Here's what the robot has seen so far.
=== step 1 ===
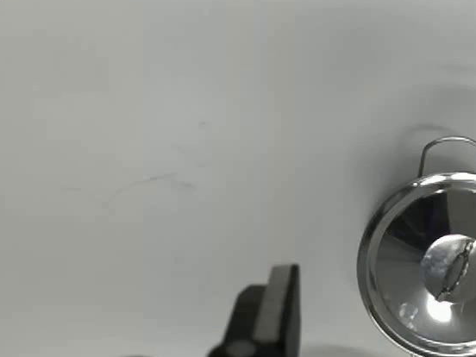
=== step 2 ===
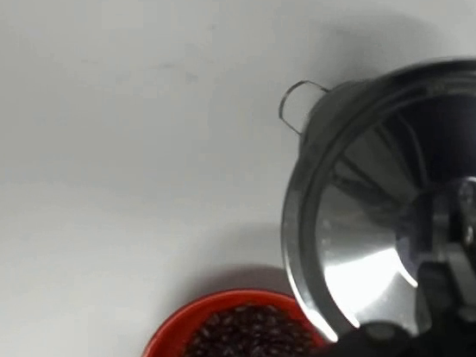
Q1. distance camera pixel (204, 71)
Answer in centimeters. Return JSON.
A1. {"value_cm": 48.2}

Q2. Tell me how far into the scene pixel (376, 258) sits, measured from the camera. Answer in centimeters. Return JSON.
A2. {"value_cm": 18.3}

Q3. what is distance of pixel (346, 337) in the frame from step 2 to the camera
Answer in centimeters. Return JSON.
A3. {"value_cm": 11.7}

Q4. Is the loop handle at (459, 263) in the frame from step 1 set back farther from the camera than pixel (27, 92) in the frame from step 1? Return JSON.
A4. {"value": false}

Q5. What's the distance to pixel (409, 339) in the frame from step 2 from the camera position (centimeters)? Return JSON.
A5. {"value_cm": 11.5}

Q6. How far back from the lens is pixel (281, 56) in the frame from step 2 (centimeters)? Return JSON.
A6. {"value_cm": 47.4}

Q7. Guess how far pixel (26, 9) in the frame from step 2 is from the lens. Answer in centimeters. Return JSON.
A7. {"value_cm": 48.8}

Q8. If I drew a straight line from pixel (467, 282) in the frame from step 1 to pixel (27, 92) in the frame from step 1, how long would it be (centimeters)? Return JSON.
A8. {"value_cm": 28.3}

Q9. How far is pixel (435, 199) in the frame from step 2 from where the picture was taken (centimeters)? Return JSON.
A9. {"value_cm": 17.4}

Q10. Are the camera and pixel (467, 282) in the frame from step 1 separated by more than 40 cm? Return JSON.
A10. {"value": false}

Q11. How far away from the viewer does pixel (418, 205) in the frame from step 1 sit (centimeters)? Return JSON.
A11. {"value_cm": 30.8}

